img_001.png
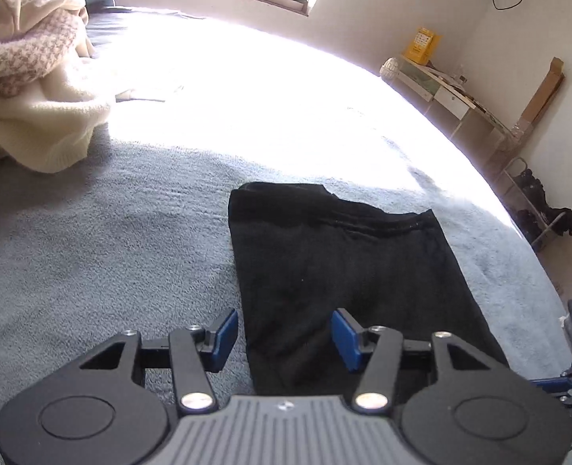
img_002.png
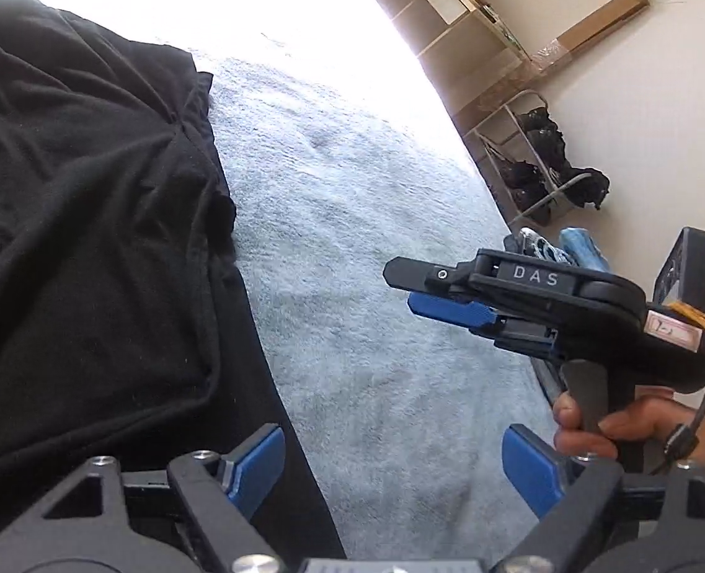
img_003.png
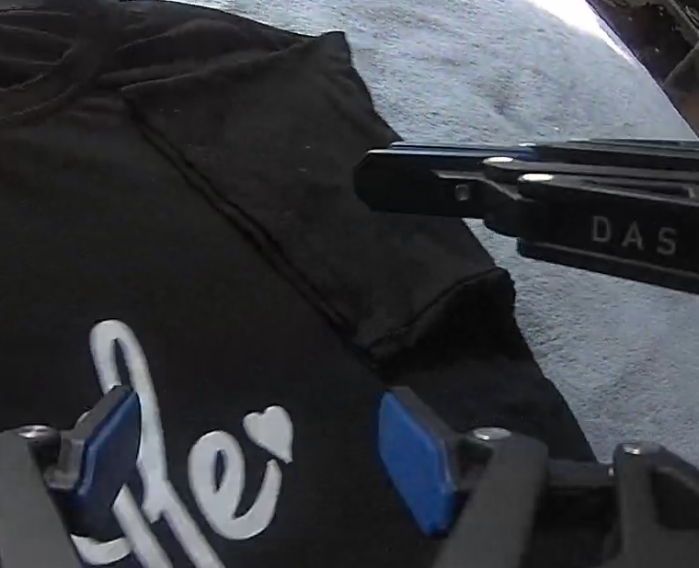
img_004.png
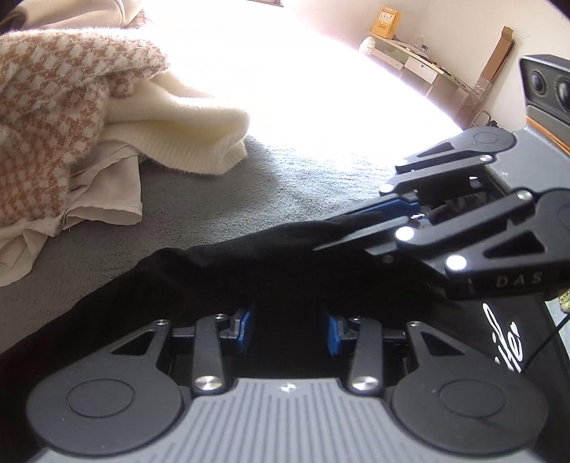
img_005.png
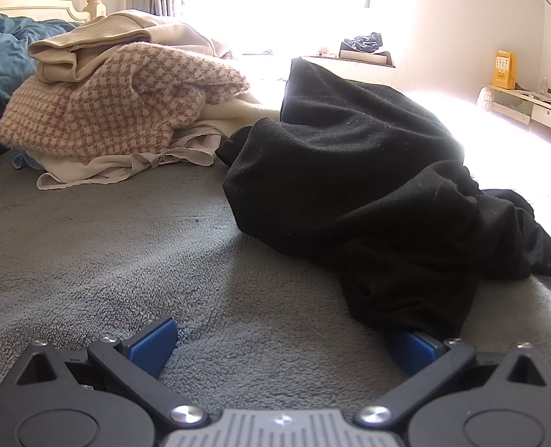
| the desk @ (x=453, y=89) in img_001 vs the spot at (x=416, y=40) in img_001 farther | the spot at (x=416, y=40) in img_001 |
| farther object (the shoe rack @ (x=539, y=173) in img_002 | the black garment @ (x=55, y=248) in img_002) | the shoe rack |
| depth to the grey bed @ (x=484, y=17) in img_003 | 0.514 m |
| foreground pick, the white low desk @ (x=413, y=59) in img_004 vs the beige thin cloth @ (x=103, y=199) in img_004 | the beige thin cloth |
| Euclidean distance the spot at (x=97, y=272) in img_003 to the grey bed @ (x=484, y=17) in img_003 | 0.419 m |
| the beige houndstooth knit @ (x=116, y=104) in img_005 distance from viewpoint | 0.285 m |
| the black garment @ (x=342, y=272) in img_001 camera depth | 0.231 m |
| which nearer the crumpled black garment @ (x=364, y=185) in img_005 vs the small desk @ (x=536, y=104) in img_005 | the crumpled black garment |
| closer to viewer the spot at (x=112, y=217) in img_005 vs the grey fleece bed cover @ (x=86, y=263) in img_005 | the grey fleece bed cover @ (x=86, y=263) in img_005 |
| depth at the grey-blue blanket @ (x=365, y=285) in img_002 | 0.384 m |
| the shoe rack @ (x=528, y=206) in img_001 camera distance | 1.165 m |
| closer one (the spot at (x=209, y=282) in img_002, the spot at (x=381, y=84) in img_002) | the spot at (x=209, y=282) in img_002 |
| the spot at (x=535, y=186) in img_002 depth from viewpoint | 1.472 m |
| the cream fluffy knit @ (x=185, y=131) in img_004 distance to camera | 0.192 m |
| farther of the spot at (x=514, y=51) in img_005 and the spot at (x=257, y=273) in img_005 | the spot at (x=514, y=51) in img_005 |
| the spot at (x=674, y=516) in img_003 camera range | 0.082 m |
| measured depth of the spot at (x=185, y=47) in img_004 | 0.411 m |
